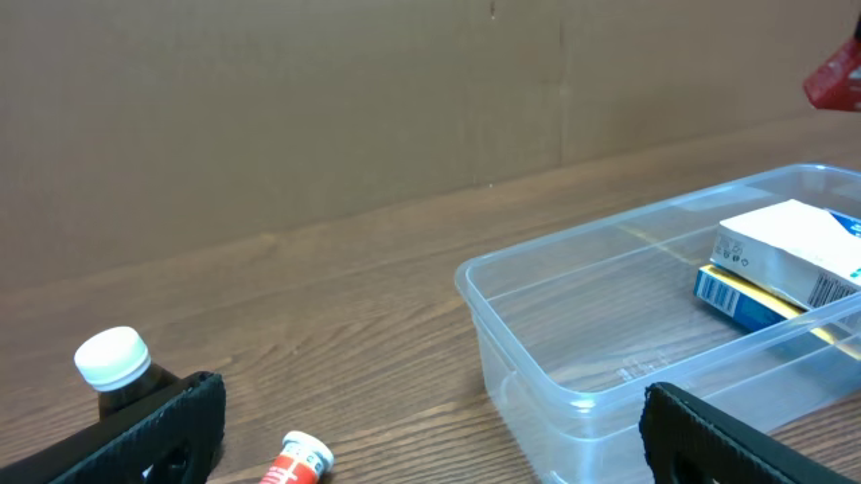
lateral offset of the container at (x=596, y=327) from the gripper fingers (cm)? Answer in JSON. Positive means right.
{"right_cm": 13.2}
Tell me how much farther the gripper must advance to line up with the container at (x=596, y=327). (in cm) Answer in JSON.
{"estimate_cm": 21.6}
